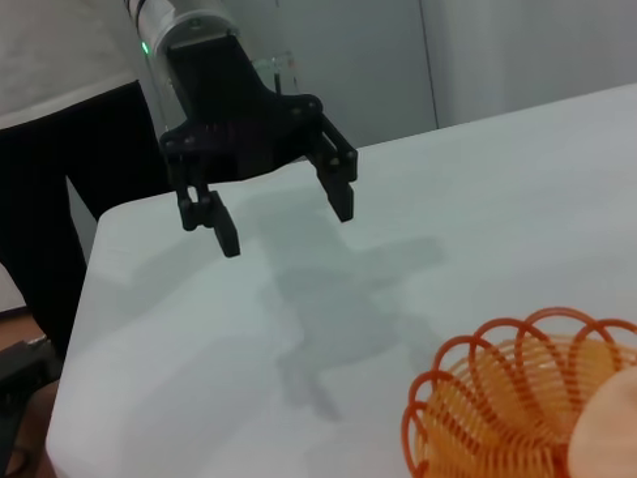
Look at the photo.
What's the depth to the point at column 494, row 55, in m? 1.423 m
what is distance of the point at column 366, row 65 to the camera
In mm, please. 1837 mm
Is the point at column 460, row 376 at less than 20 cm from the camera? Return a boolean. false
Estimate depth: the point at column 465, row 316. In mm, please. 506 mm
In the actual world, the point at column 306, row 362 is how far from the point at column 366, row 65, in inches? 56.6 in
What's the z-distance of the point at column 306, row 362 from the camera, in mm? 487 mm
